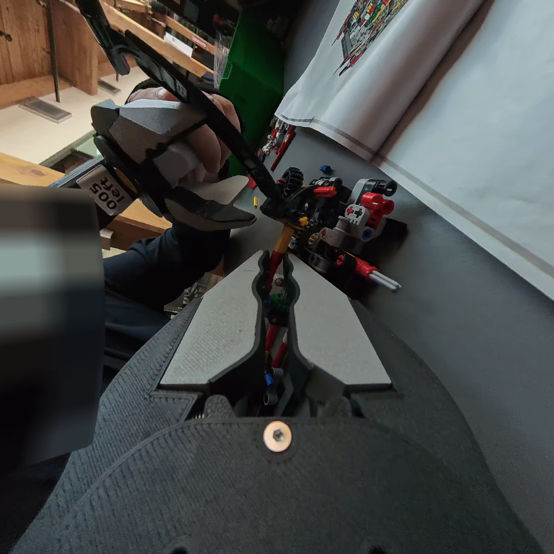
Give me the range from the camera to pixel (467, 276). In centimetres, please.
8.9 cm from the camera.
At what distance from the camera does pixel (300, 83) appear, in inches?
About 11.1 in from the camera.
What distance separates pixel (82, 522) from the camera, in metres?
Around 0.039 m.
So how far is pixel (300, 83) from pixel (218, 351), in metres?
Around 0.335 m.
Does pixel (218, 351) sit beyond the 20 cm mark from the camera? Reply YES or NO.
NO
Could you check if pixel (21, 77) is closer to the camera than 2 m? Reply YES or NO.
NO
